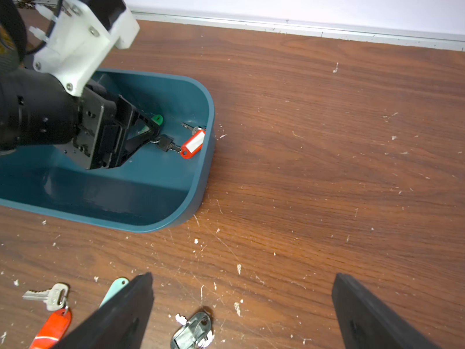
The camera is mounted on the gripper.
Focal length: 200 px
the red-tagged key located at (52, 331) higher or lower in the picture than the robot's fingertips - lower
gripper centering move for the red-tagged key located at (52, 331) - 19.7 cm left / 14.8 cm down
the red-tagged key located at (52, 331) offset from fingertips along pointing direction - 5.5 cm
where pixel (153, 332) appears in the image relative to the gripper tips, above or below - below
